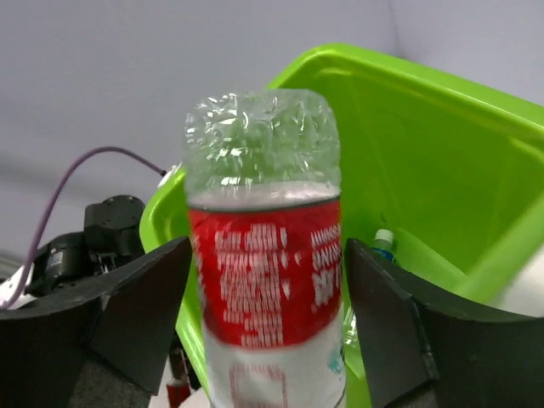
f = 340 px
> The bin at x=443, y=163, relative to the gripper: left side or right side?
Looks like right.
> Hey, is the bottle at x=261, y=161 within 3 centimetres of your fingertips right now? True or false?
False
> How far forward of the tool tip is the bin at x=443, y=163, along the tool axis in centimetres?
17.1 centimetres more.
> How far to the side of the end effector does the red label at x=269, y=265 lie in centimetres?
0.2 centimetres right to line up with the red label at x=269, y=265.
